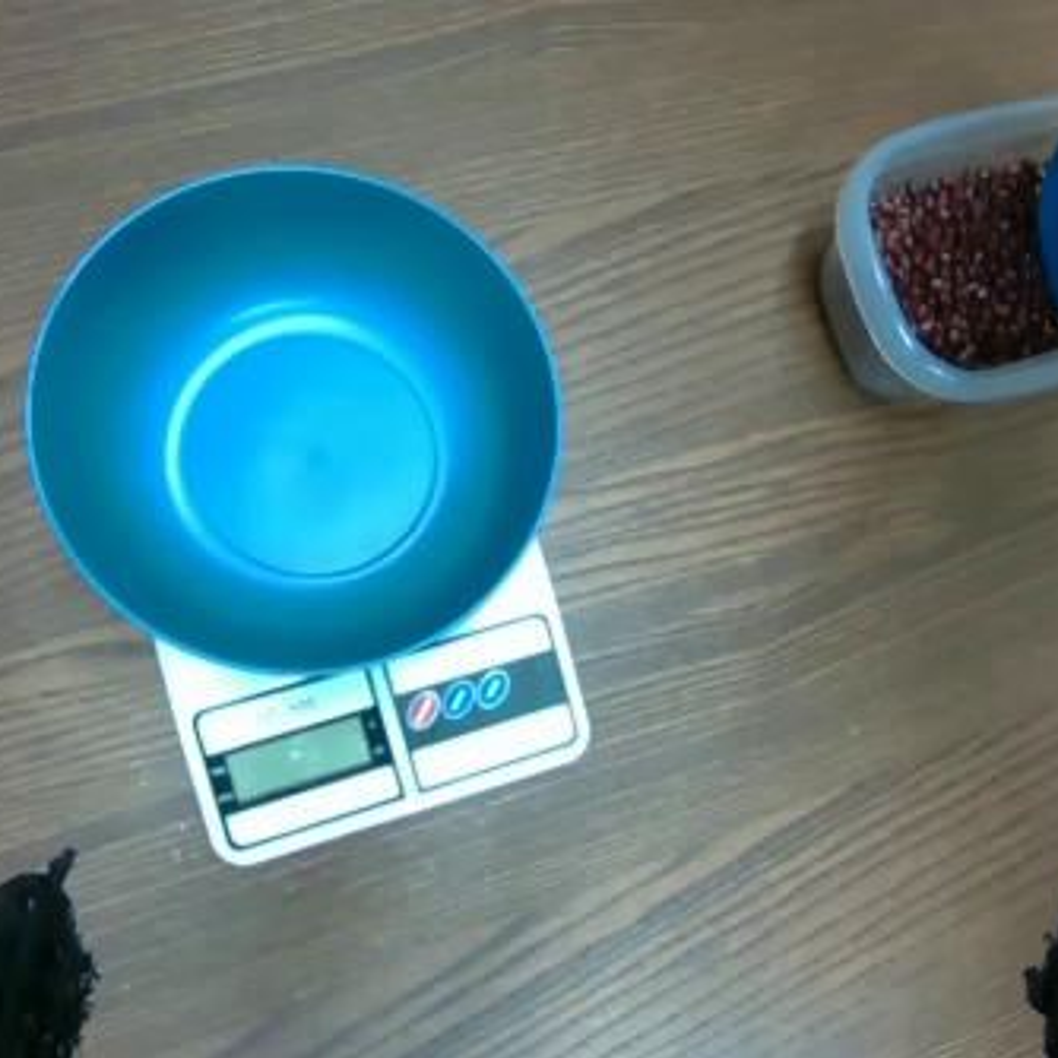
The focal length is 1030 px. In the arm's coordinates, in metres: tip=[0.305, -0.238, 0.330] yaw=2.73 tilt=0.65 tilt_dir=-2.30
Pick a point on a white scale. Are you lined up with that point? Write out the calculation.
White scale: pixel (378, 726)
Going straight down, the gripper lands at: (399, 777)
Error right in the picture ≈ -0.008 m
Error up in the picture ≈ 0.019 m
Picture right, in the arm's axes = (cos(yaw), sin(yaw)) = (cos(2.73), sin(2.73)) = (-0.916, 0.400)
Picture up, in the arm's axes = (-sin(yaw), cos(yaw)) = (-0.400, -0.916)
Move = error right × picture right + error up × picture up = -0.008 × (-0.916, 0.400) + 0.019 × (-0.400, -0.916) = (0.000, -0.021) m
New position = tip + move = (0.305, -0.238) + (0.000, -0.021) = (0.305, -0.259) m
Length of the move = √(0.000² + (-0.021)²) = 0.021 m
Lined up (within 0.02 m)? 0.021 ≥ 0.02, so no
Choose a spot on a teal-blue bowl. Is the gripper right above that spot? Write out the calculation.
Teal-blue bowl: pixel (293, 413)
Going straight down, the gripper lands at: (399, 777)
Error right in the picture ≈ -0.047 m
Error up in the picture ≈ 0.138 m
Picture right, in the arm's axes = (cos(yaw), sin(yaw)) = (cos(2.73), sin(2.73)) = (-0.916, 0.400)
Picture up, in the arm's axes = (-sin(yaw), cos(yaw)) = (-0.400, -0.916)
Move = error right × picture right + error up × picture up = -0.047 × (-0.916, 0.400) + 0.138 × (-0.400, -0.916) = (-0.012, -0.145) m
New position = tip + move = (0.305, -0.238) + (-0.012, -0.145) = (0.293, -0.383) m
Length of the move = √((-0.012)² + (-0.145)²) = 0.145 m
Lined up (within 0.02 m)? 0.145 ≥ 0.02, so no
